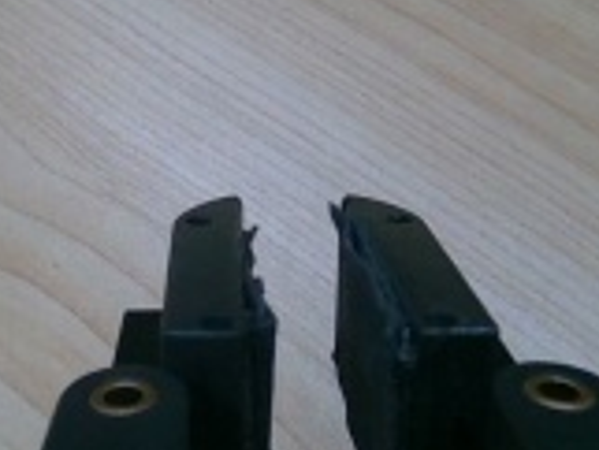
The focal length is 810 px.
Question: Estimate the camera's range to the surface at 39,13. Answer in a sentence.
Answer: From where the picture was taken, the surface at 39,13 is about 8.1in away.

Question: Judge whether the surface at 284,329 lies more than 10in away from the camera. Reply YES or NO.
Answer: NO.

Question: depth from camera for the surface at 228,161
Answer in a sentence.
Answer: The surface at 228,161 lies at roughly 7.3in from the camera.

